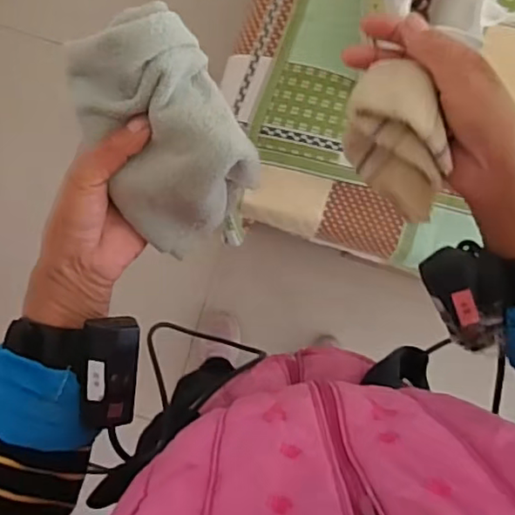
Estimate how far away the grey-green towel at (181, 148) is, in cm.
37.8
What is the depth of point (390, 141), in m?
0.36
